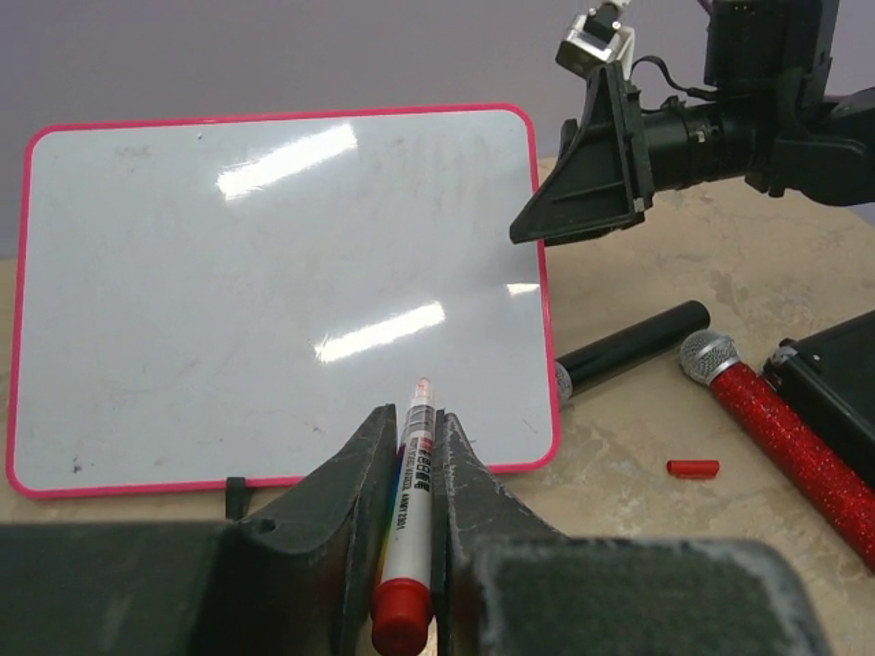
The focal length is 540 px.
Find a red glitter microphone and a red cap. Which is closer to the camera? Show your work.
Red glitter microphone: pixel (712, 362), depth ≈ 48.0 cm
Red cap: pixel (402, 600), depth ≈ 8.6 cm
Comparison: 8.6 < 48.0
Closer: red cap
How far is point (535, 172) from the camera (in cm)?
43.7
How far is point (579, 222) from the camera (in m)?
0.38
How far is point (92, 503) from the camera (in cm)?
40.0
